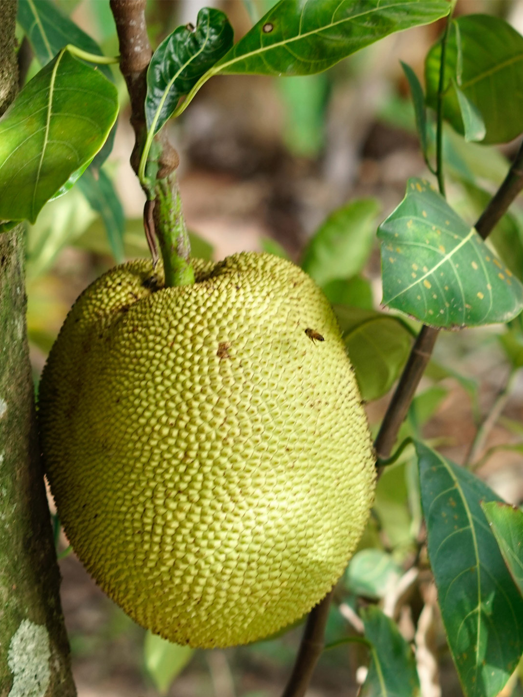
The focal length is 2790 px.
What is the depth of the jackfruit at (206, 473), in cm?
160.4
